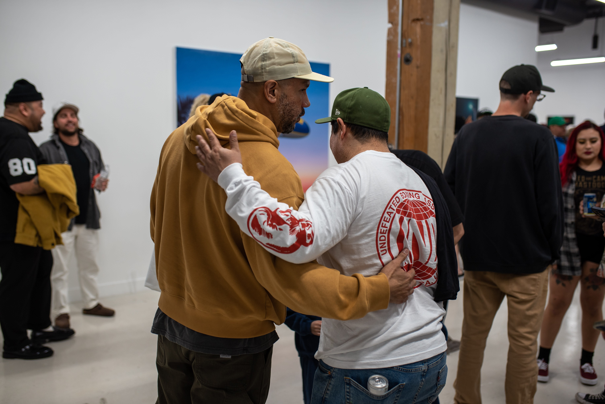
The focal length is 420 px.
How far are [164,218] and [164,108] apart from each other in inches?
139

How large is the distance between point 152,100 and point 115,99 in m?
0.37

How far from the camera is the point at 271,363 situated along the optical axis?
2.79 meters

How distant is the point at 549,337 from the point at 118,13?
4.69 m

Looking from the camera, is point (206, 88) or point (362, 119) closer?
point (362, 119)

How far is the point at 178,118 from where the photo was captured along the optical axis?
182 inches

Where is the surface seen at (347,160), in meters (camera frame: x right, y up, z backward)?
(0.14, 0.13, -1.36)

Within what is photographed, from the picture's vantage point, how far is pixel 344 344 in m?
1.23

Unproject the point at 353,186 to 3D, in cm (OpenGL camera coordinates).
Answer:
(14, 4, -118)

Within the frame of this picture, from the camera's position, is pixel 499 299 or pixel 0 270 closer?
pixel 499 299

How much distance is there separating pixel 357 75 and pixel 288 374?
4.06 metres

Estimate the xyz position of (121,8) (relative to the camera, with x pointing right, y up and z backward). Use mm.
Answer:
(-1794, 1914, -4191)

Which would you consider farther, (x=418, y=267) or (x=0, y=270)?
(x=0, y=270)

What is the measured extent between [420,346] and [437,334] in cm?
9

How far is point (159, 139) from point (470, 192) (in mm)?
3397

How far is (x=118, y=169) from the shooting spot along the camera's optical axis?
4.38 metres

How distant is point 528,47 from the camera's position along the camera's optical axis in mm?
8062

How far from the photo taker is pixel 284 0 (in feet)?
16.6

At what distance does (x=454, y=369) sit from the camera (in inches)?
120

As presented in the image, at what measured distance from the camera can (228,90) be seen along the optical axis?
4820mm

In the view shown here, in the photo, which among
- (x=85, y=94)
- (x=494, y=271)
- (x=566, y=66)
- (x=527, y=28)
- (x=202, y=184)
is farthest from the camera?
(x=566, y=66)

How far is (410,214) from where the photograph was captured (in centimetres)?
123

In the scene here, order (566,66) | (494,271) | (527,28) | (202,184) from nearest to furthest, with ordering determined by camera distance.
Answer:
1. (202,184)
2. (494,271)
3. (527,28)
4. (566,66)
